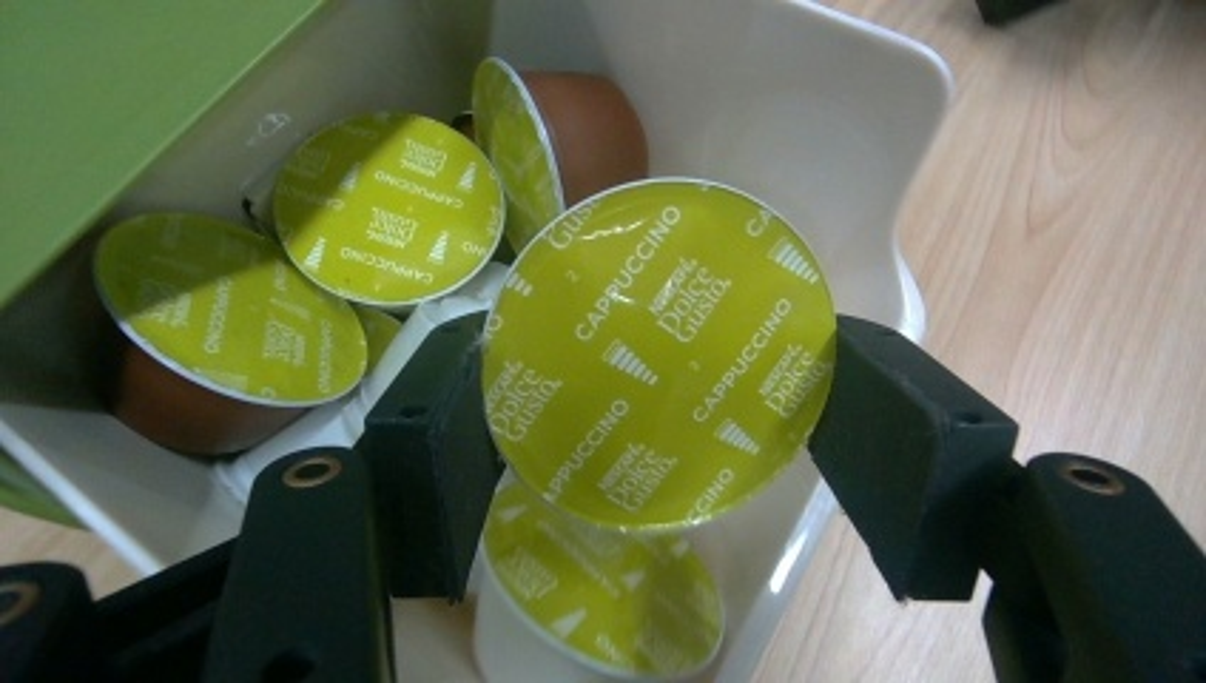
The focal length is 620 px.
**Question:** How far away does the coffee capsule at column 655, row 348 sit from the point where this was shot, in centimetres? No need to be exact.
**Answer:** 9 cm

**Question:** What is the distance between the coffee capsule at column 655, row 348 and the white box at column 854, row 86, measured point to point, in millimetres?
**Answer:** 79 mm

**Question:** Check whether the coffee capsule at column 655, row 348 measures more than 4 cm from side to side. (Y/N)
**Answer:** Y

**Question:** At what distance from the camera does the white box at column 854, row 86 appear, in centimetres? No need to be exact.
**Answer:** 13 cm

